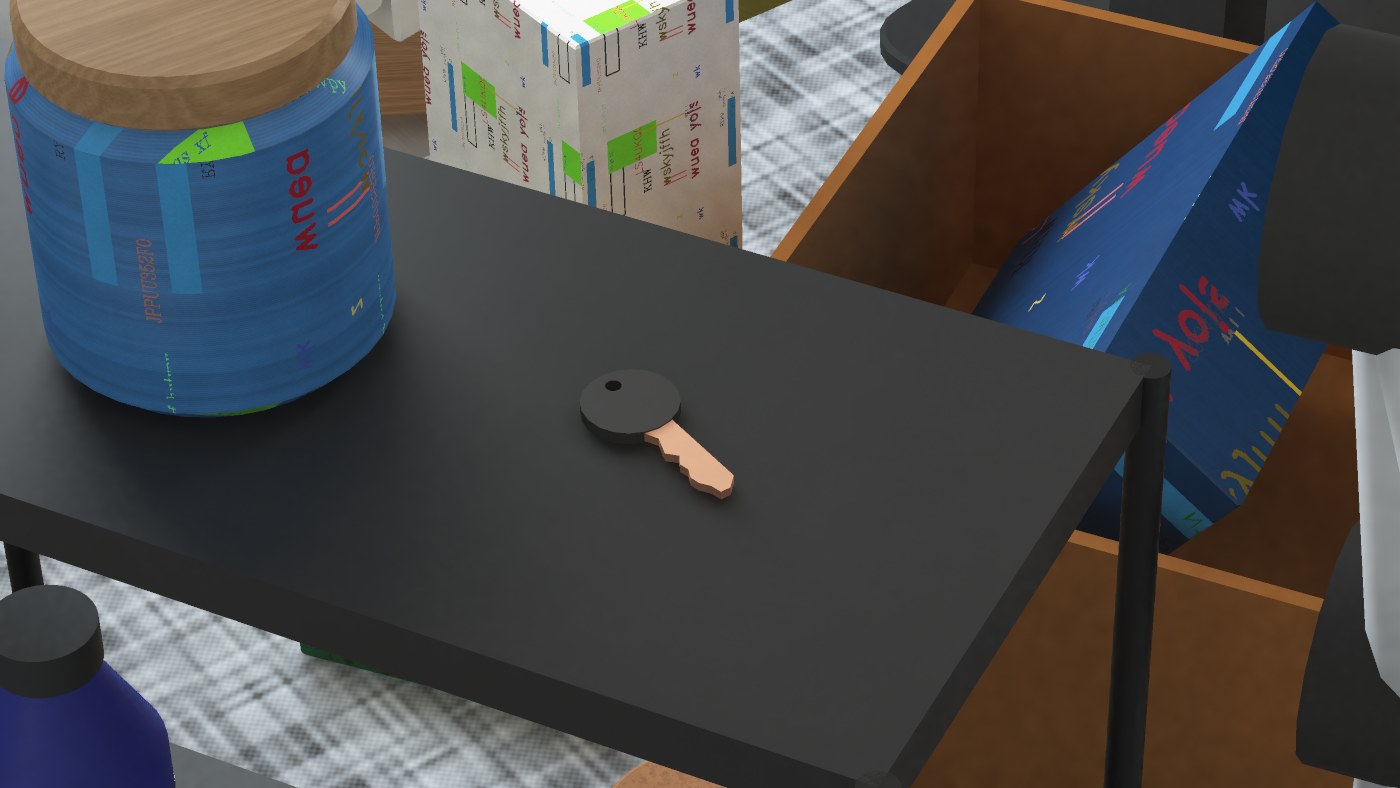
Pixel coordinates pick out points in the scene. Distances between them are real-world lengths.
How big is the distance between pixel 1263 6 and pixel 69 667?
61.6 centimetres

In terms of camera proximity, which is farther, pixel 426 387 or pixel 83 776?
pixel 83 776

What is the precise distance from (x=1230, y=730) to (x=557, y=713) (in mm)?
330

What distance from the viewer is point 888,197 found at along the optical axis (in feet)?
4.32

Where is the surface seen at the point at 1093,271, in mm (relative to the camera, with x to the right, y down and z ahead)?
(122, -38, 1228)

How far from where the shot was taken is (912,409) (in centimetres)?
94.0

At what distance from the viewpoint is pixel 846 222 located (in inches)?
50.44

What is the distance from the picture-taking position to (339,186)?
0.91 m

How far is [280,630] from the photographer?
905 millimetres

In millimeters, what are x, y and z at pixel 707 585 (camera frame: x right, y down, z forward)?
(2, 43, 893)

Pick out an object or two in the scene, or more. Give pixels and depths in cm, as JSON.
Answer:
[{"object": "key", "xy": [650, 420], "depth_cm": 93.3}]

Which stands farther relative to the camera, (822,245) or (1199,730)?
(822,245)

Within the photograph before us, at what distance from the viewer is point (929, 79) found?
1.32 meters

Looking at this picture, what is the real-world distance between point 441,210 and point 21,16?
0.14m

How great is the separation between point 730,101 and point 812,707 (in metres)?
0.46

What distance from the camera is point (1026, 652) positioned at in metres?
1.17

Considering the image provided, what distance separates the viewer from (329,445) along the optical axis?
3.063 ft

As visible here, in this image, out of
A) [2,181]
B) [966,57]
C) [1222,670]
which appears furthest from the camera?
[966,57]
